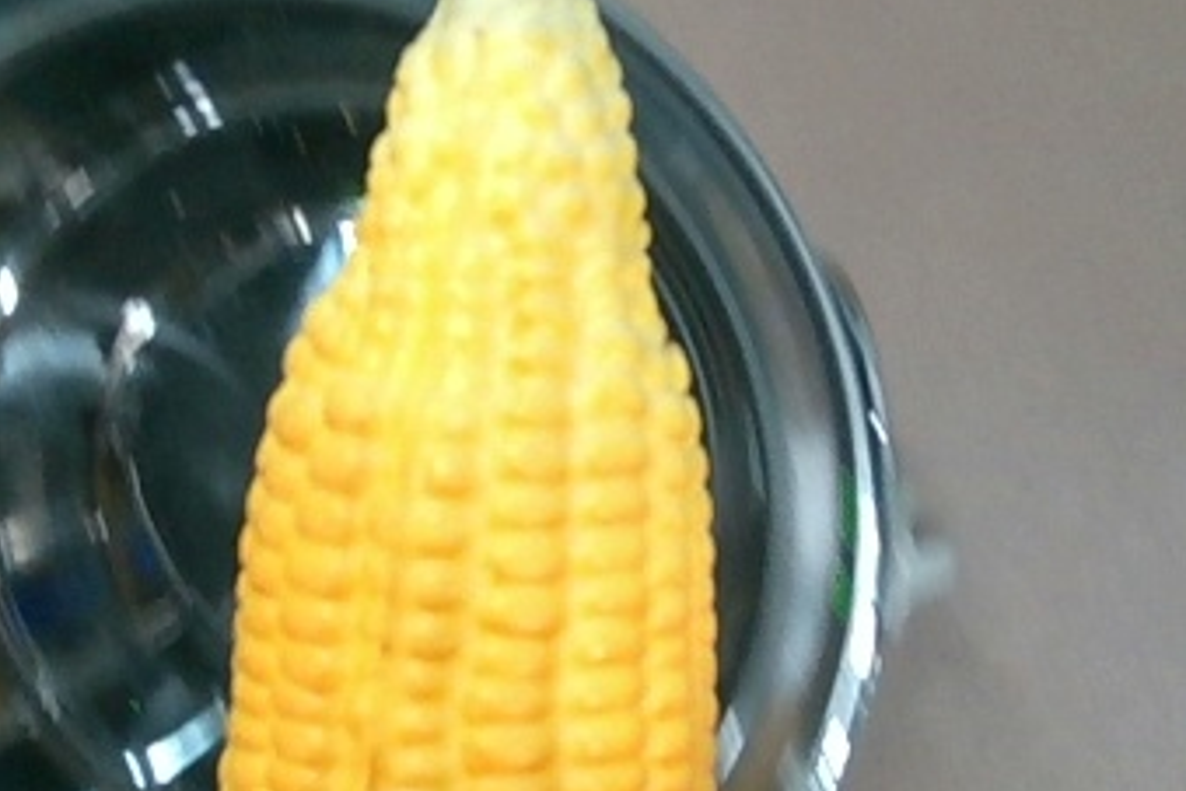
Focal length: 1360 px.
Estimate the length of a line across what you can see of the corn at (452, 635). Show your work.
Physical size ≈ 4.2 cm
Edges: (236, 635), (715, 635)
Size in pixels = 715 − 236 = 479 px
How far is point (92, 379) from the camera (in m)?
0.331
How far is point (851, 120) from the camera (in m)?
0.363
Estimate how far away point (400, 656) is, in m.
0.108
